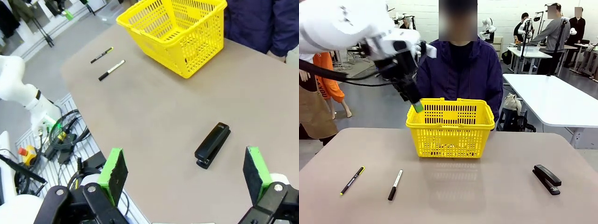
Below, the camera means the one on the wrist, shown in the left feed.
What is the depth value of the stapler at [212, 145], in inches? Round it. roughly 20in
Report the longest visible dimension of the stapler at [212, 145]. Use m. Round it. roughly 0.12m
